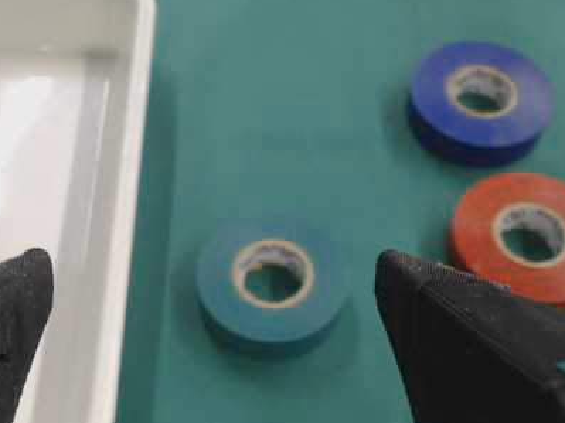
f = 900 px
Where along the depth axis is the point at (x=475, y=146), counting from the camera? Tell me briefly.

In this image, the depth of the point at (x=475, y=146) is roughly 47.4 cm.

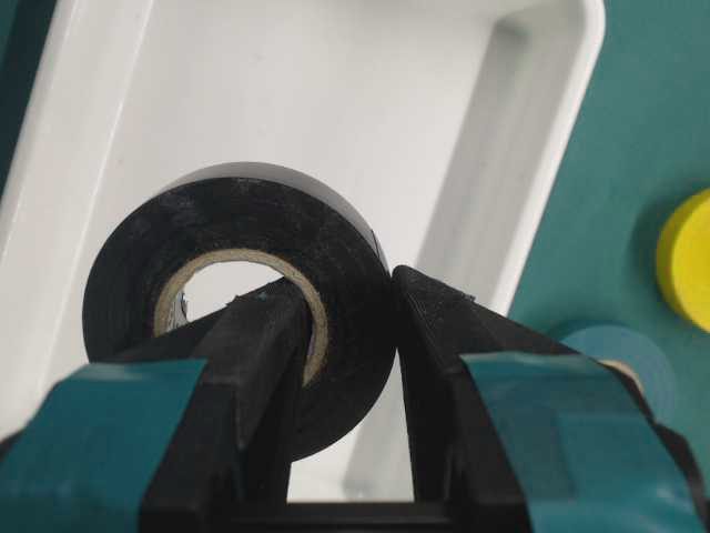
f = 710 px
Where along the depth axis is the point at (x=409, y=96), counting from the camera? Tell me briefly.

In this image, the depth of the point at (x=409, y=96) is roughly 35.1 cm.

